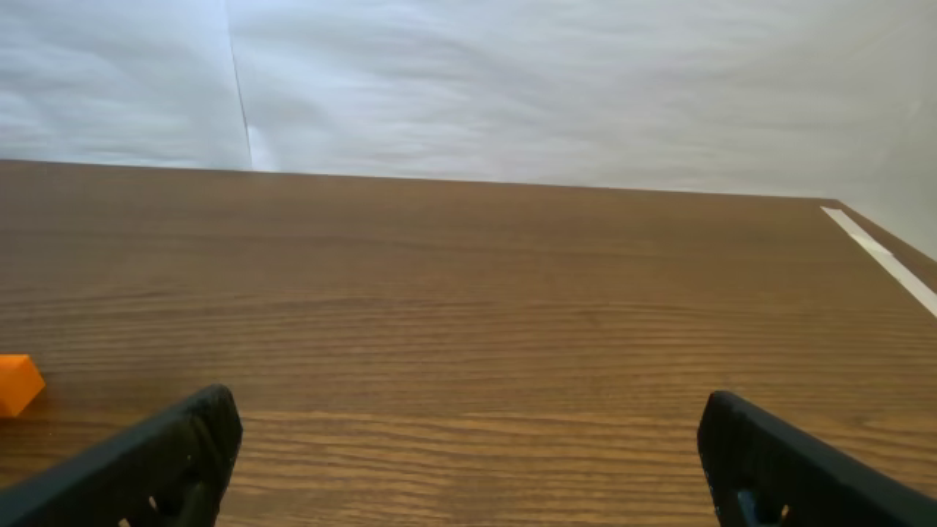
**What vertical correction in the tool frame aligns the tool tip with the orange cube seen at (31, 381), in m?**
It's 0.128 m down.

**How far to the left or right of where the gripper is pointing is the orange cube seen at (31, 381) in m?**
Roughly 0.274 m left.

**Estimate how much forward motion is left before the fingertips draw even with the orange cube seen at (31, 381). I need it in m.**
Looks like 0.149 m.

